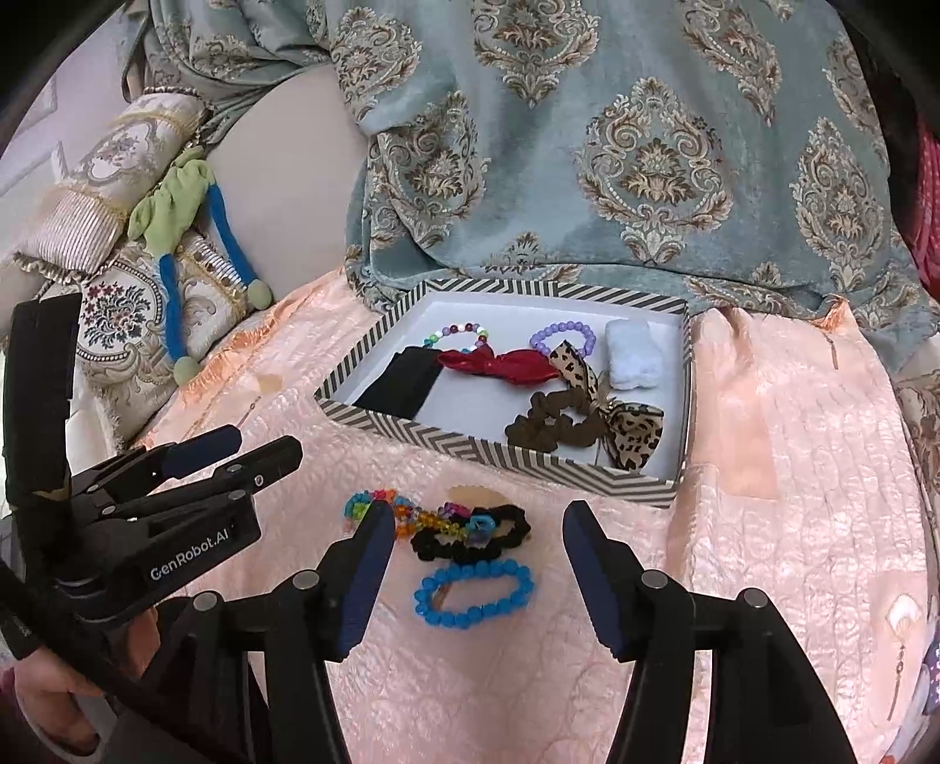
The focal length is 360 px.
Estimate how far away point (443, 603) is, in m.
0.208
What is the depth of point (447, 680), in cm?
17.1
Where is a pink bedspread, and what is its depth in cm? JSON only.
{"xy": [497, 683], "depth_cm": 16.5}
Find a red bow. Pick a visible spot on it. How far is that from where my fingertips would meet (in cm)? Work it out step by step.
Where the fingertips would meet: at (476, 516), depth ≈ 12.9 cm
Red bow: at (520, 367), depth ≈ 30.6 cm
Forward = object depth - fingertip depth = 30.6 - 12.9 = 17.7 cm
Right of the fingertips ≈ 3.9 cm
Down from the fingertips ≈ -7.9 cm
Straight-line distance = √(forward² + right² + down²) = √(17.7² + 3.9² + (-7.9)²) = 19.8 cm
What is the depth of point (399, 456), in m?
0.307
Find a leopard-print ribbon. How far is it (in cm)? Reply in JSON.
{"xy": [634, 425], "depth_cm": 22.8}
